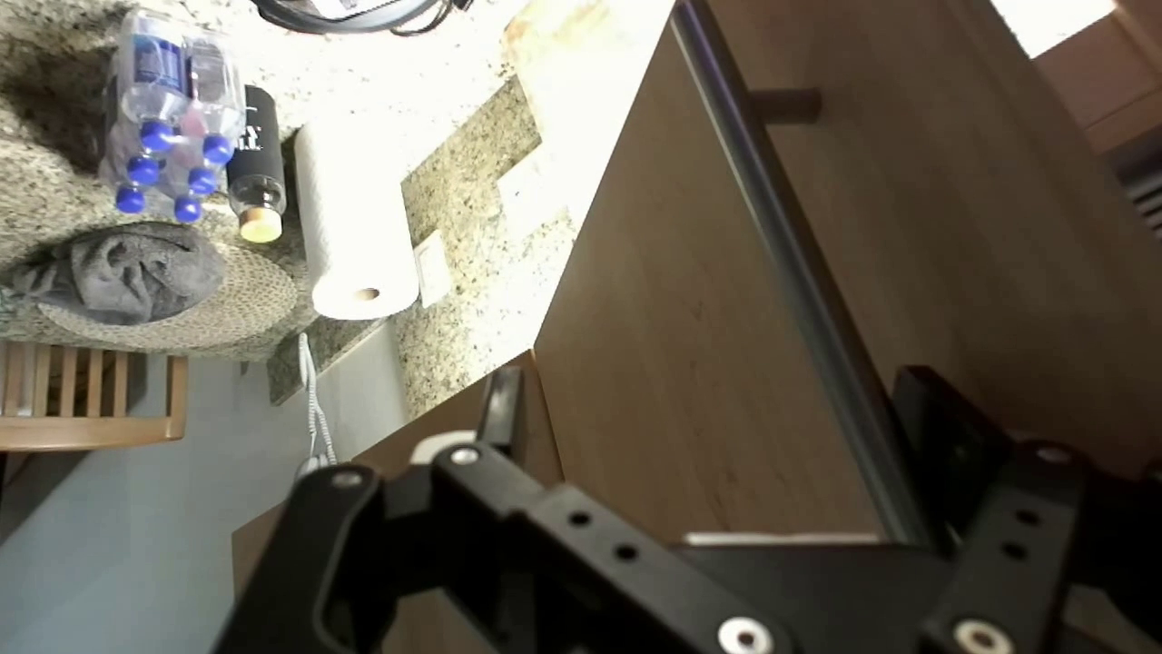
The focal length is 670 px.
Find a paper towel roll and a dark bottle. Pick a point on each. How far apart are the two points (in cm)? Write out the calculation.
Paper towel roll: at (360, 260), depth: about 96.8 cm
Dark bottle: at (256, 180), depth: about 91.0 cm
Offset in the image plane: about 16.1 cm
Depth offset = 96.8 - 91.0 = 5.8 cm
Straight-line distance = sqrt(offset in the image plane^2 + depth offset^2) = sqrt(16.1^2 + 5.8^2) = 17.1 cm
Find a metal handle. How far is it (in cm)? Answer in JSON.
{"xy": [869, 430], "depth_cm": 14.0}
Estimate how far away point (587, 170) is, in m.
0.87
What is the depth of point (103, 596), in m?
2.02
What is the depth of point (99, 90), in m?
0.88
